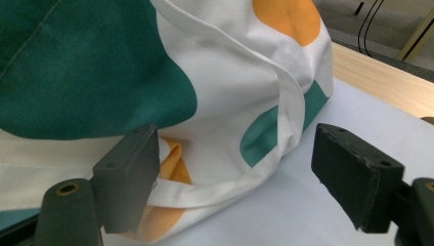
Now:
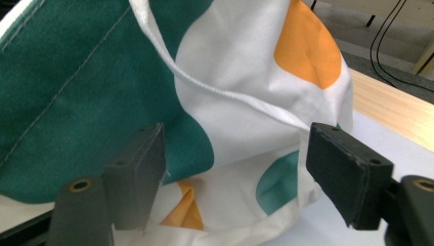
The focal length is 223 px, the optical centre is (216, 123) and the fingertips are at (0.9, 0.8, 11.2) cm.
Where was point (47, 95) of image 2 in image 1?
[33, 20]
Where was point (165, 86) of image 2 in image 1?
[148, 26]
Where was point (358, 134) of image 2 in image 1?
[338, 99]
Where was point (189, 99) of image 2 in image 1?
[172, 44]
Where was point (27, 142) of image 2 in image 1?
[15, 70]
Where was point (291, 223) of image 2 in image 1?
[272, 170]
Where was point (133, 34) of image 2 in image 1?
out of view
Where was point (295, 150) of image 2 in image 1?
[275, 105]
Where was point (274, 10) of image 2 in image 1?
out of view
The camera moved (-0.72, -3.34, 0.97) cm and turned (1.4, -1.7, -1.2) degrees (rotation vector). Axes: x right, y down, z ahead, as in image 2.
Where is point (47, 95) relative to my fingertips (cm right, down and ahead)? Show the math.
Match in image 1: (33, 20)
Lens distortion: small
Without the rotation = (33, 20) rotated by (-1.4, 1.7, 1.2) degrees = (48, 25)
Parallax in y = 25 - 95 = -70 px
Pixels from centre = 25 - 123 = -98 px
Depth = (focal length * move down - pixels from centre * move ahead) / parallax = (223 * (-3.34) - (-98) * 0.97) / (-70) = (-744.82 - (-95.06)) / (-70) = -649.76 / (-70) = 9.3 cm
Right of the camera = (x - centre x) * depth / focal length = (47 - 216) * 9.3 / 223 = -7.0 cm
Down from the camera = (y - centre y) * depth / focal length = (95 - 123) * 9.3 / 223 = -1.2 cm
Offset = (right, down, depth) - fingertips = (-7.0, -1.2, 9.3) - (0.9, 0.8, 11.2) = (-7.9, -2.0, -1.9) cm
Between the fingers? no
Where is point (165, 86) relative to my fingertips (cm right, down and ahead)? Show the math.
Match in image 1: (148, 26)
Lens distortion: small
Without the rotation = (148, 26) rotated by (-1.4, 1.7, 1.2) degrees = (158, 32)
Parallax in y = 32 - 86 = -54 px
Pixels from centre = 32 - 123 = -91 px
Depth = (focal length * move down - pixels from centre * move ahead) / parallax = (223 * (-3.34) - (-91) * 0.97) / (-54) = (-744.82 - (-88.27)) / (-54) = -656.55 / (-54) = 12.2 cm
Right of the camera = (x - centre x) * depth / focal length = (165 - 216) * 12.2 / 223 = -2.8 cm
Down from the camera = (y - centre y) * depth / focal length = (86 - 123) * 12.2 / 223 = -2.0 cm
Offset = (right, down, depth) - fingertips = (-2.8, -2.0, 12.2) - (0.9, 0.8, 11.2) = (-3.7, -2.8, 1.0) cm
Between the fingers? no
